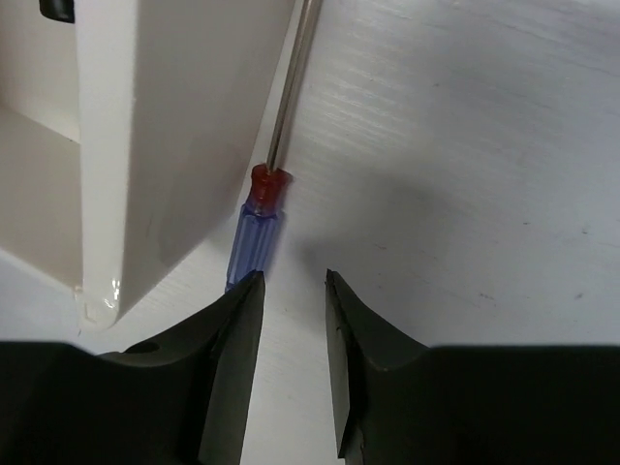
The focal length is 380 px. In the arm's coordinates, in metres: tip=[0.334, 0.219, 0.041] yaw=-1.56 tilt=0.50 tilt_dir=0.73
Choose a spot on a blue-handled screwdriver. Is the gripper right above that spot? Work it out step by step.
Blue-handled screwdriver: at (262, 215)
Spot straight below the gripper: (317, 245)
Error right in the image ≈ -0.022 m
Error up in the image ≈ 0.016 m
Image right, in the arm's axes = (cos(yaw), sin(yaw)) = (cos(-1.56), sin(-1.56)) = (0.011, -1.000)
Image up, in the arm's axes = (-sin(yaw), cos(yaw)) = (1.000, 0.011)
Move = error right × image right + error up × image up = -0.022 × (0.011, -1.000) + 0.016 × (1.000, 0.011) = (0.016, 0.022) m
New position = tip + move = (0.334, 0.219) + (0.016, 0.022) = (0.350, 0.241) m
Length of the move = √(0.016² + 0.022²) = 0.027 m
Lined up (within 0.02 m)? 0.027 ≥ 0.02, so no
